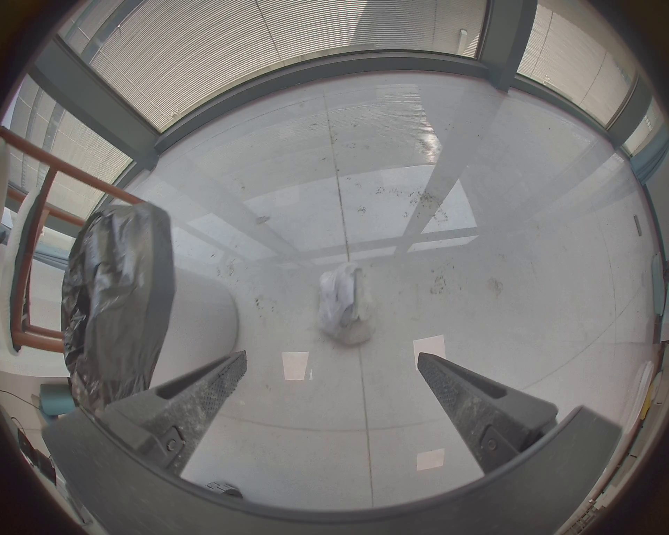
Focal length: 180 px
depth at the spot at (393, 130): 12.2 inches
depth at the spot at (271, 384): 10.5 inches
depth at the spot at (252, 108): 16.8 inches
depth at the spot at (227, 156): 15.4 inches
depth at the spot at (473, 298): 9.2 inches
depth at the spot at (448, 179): 10.7 inches
